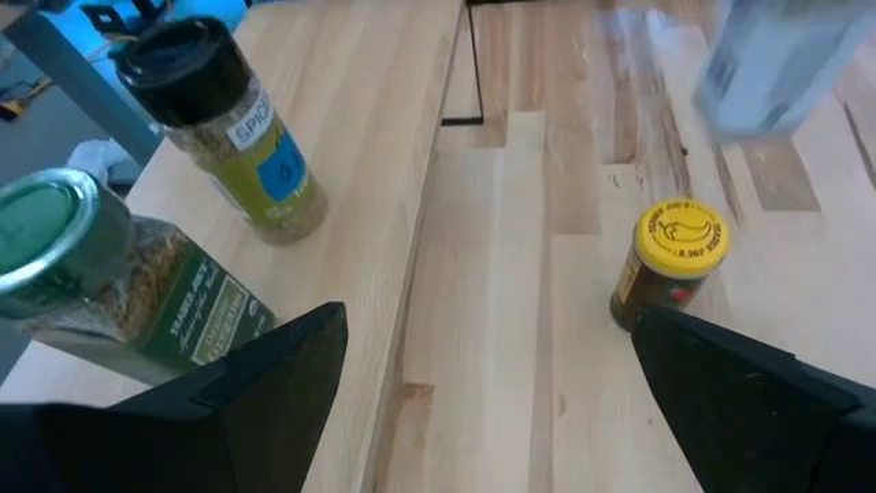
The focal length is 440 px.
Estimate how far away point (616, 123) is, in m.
0.464
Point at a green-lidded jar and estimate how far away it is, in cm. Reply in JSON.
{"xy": [82, 274], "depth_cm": 12.0}
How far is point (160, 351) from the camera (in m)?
0.145
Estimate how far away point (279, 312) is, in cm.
22.0
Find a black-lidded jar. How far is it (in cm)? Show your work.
Pixel: (225, 130)
Opposite edges: (158, 29), (293, 240)
Size in the image = √((293 - 158)² + (240 - 29)²) = 250 px
Real size ≈ 11.1 cm
Distance from the camera = focal length · real size / size in the image = 440 · 11.1 / 250 = 19.5 cm
